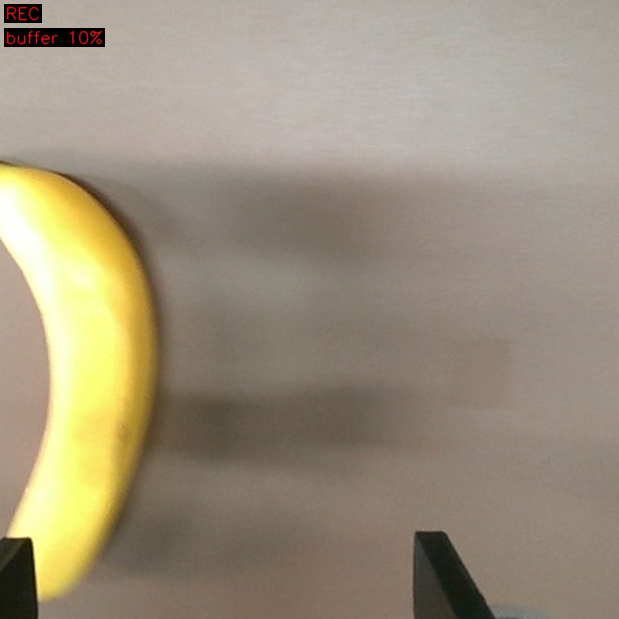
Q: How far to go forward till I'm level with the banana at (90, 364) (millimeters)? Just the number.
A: 73
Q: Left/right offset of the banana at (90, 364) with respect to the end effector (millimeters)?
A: left by 55
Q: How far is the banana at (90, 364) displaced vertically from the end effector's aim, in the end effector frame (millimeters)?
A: up by 35
